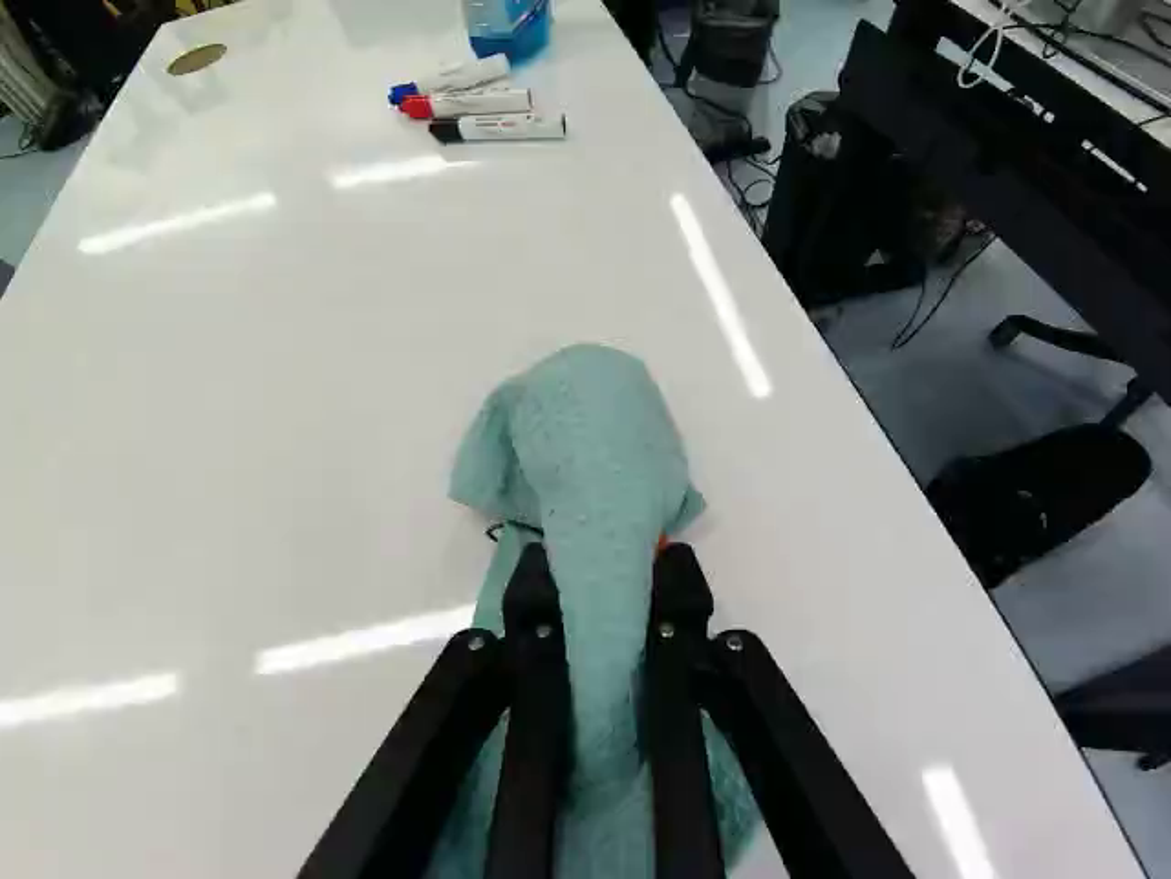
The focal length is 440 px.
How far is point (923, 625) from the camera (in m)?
0.191
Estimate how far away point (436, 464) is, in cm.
23.7
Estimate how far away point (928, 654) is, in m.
0.185
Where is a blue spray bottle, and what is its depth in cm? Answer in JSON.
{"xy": [507, 24], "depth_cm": 41.0}
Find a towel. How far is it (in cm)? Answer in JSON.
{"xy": [588, 442], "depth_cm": 14.8}
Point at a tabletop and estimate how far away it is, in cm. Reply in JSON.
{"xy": [275, 422], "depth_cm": 25.3}
